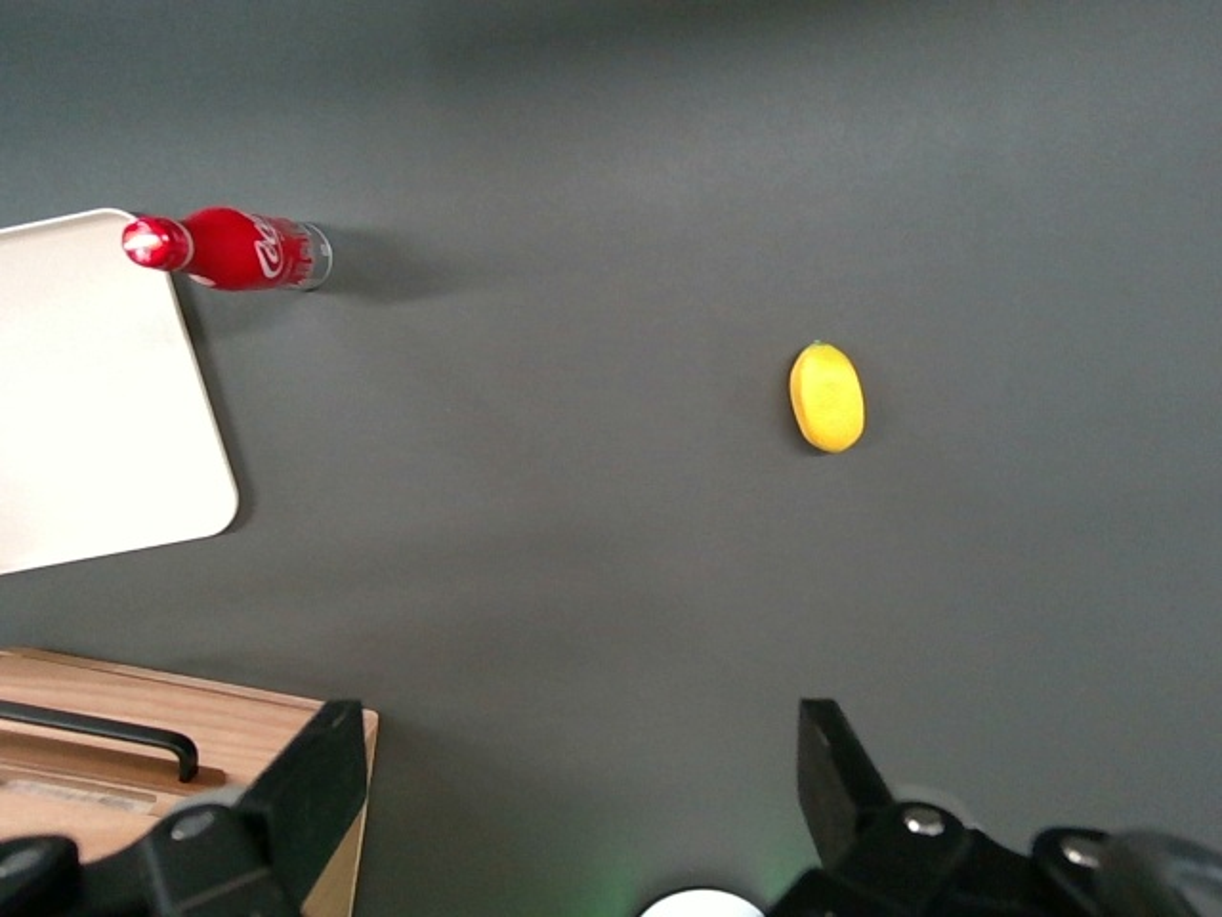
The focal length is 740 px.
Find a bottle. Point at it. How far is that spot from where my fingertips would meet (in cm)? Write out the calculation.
Where the fingertips would meet: at (573, 712), depth ≈ 15.5 cm
Bottle: at (239, 249), depth ≈ 42.5 cm
Ahead = object depth - fingertip depth = 42.5 - 15.5 = 27.0 cm
Right of the fingertips ≈ -21.1 cm
Down from the fingertips ≈ -17.6 cm
Distance = sqrt(ahead^2 + right^2 + down^2) = sqrt(27.0^2 + (-21.1)^2 + (-17.6)^2) = 38.5 cm
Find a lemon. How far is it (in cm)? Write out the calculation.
Position in the image: (829, 400)
Edge pixels: (809, 345), (843, 449)
Span in pixels = sqrt((843 - 809)^2 + (449 - 345)^2) = 109 px
Actual span ≈ 8.3 cm
Depth = focal length * actual span / span in pixels = 740 * 8.3 / 109 = 56.3 cm
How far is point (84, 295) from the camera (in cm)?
57.5
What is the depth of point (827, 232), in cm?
56.6
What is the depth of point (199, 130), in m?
0.553
